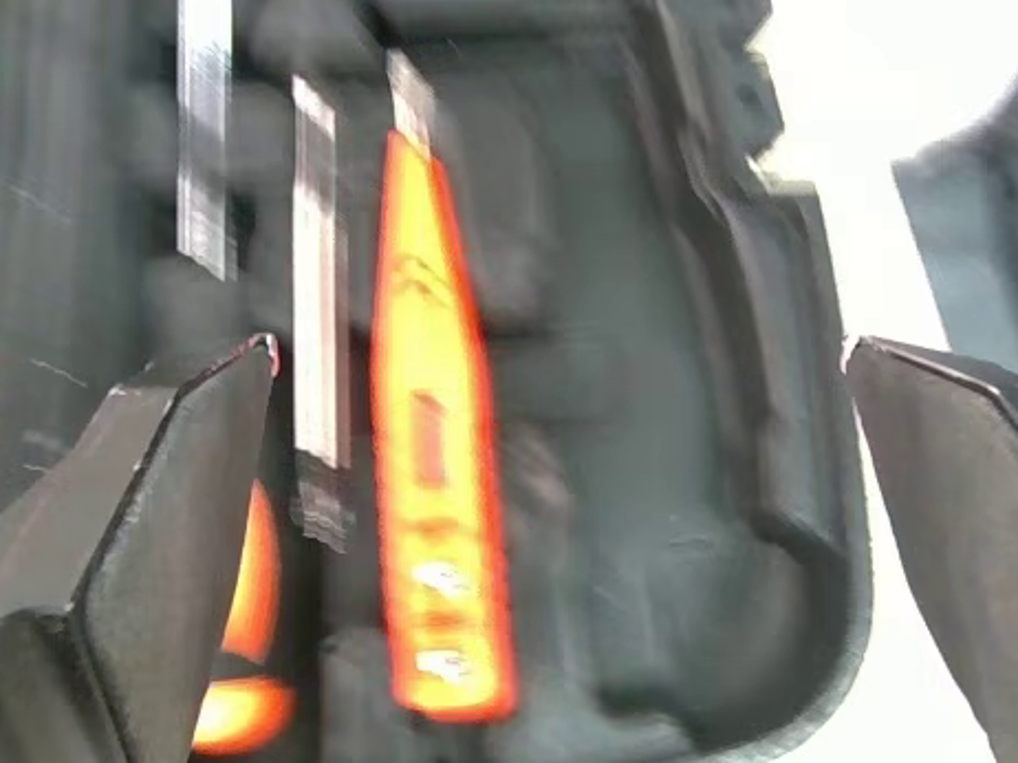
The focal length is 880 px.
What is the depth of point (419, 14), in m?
0.190
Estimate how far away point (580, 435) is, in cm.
17.3
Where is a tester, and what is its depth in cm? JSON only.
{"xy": [430, 514], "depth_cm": 14.8}
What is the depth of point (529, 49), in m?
0.198
